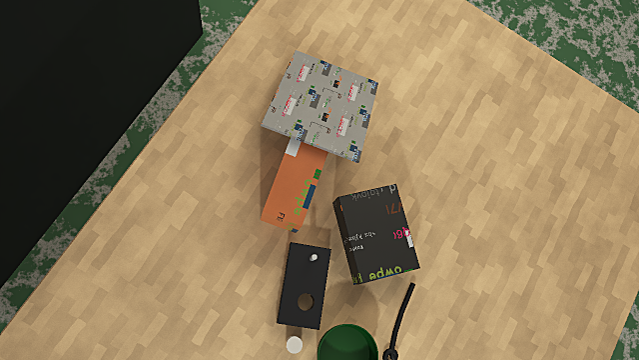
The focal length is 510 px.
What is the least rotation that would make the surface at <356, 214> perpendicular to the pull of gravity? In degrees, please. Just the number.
0
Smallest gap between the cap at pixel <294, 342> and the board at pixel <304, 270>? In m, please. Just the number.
0.011
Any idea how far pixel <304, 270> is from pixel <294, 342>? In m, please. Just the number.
0.079
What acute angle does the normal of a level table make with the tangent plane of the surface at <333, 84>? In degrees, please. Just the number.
63
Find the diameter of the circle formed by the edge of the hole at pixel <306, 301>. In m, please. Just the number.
0.019
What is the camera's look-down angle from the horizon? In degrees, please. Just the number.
74
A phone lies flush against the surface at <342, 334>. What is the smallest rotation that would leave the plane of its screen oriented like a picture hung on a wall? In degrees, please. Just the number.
90
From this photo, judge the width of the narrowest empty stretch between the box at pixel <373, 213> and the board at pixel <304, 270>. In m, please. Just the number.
0.018
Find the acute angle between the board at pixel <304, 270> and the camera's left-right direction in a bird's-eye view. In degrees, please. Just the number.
81
